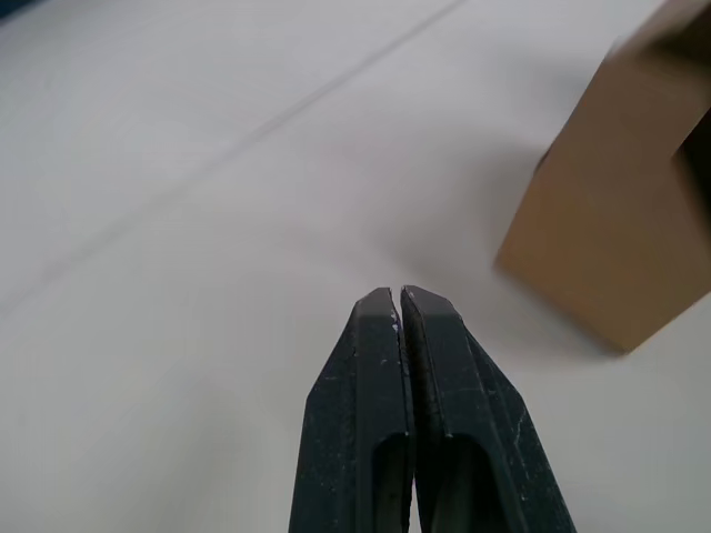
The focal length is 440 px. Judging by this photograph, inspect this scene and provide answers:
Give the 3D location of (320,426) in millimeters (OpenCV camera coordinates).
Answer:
(-5, 23, 61)

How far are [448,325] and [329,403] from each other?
0.076ft

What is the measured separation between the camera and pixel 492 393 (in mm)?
63

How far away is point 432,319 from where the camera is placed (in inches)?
2.90

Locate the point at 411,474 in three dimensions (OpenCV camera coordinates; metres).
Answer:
(0.008, 0.029, 0.061)

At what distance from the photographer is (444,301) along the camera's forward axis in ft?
0.269

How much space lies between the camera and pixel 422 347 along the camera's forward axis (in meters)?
0.070

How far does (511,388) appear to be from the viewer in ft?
0.214

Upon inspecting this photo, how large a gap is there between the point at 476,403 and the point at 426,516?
0.069ft

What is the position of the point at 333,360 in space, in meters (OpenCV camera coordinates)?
(-0.004, 0.016, 0.072)

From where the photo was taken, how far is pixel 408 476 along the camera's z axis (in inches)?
2.40

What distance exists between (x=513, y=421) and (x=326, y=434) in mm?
26

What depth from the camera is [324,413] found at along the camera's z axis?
63 mm

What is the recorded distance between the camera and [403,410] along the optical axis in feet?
0.199

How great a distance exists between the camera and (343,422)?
0.061m
